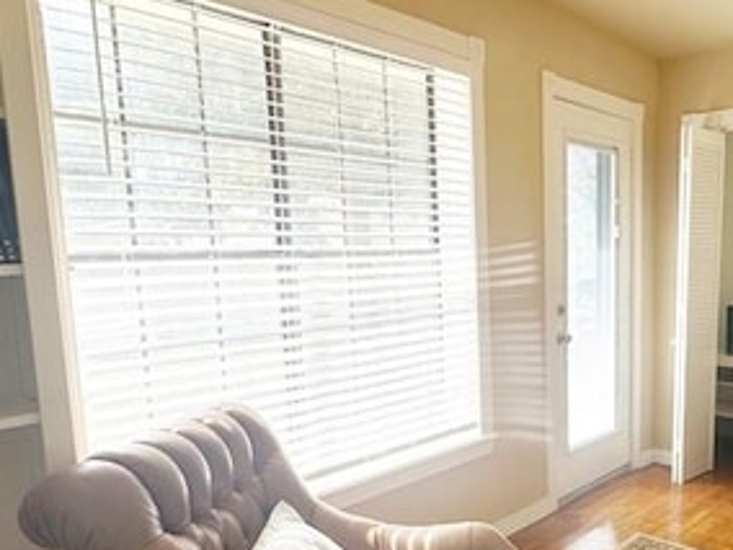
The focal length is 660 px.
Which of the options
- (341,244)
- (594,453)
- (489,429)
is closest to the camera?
(341,244)

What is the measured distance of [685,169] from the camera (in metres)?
3.36

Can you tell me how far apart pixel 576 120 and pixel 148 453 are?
256 centimetres

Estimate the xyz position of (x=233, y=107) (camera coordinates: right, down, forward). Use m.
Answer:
(-0.37, -0.49, 2.12)

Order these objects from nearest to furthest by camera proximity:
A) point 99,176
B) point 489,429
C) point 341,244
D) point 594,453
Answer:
point 99,176 → point 341,244 → point 489,429 → point 594,453

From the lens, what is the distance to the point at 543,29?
9.94 feet

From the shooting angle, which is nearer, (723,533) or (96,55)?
(96,55)

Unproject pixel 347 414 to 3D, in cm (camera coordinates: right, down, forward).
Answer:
(-5, 51, 237)

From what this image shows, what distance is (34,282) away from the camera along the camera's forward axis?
1.46 m

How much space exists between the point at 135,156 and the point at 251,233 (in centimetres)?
38

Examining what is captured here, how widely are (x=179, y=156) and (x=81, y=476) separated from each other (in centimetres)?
97

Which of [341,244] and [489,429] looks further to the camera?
[489,429]

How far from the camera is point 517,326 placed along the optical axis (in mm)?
2904

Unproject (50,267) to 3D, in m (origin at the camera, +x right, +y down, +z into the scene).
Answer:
(-0.63, 0.00, 1.48)

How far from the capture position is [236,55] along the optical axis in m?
2.14

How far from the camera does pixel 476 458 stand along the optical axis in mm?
2755

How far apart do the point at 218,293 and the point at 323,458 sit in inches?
27.6

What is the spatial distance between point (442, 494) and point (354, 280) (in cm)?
98

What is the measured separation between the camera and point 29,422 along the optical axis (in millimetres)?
1470

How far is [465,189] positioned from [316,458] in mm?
1220

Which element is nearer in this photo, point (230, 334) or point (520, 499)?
point (230, 334)

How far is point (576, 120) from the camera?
3.20 meters

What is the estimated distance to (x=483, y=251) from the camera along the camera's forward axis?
2725mm
